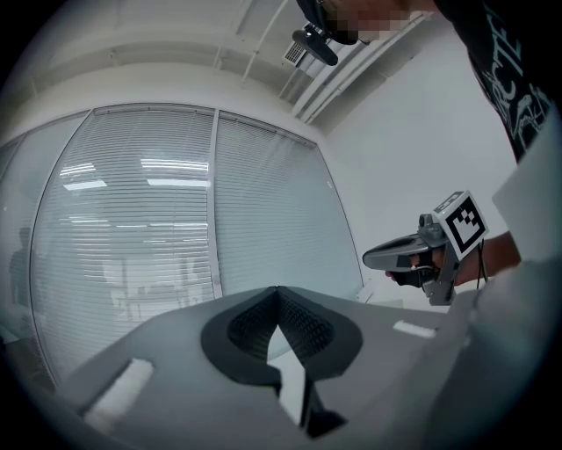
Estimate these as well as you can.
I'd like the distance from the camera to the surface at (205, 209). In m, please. Roughly 0.565 metres
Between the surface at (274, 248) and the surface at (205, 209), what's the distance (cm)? Roughly 40.0 centimetres
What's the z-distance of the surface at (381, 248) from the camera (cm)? Roughly 22.0 centimetres
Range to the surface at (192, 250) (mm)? Roughly 493 millimetres
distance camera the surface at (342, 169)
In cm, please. Roughly 141.0 centimetres
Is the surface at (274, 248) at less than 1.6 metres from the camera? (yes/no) Yes
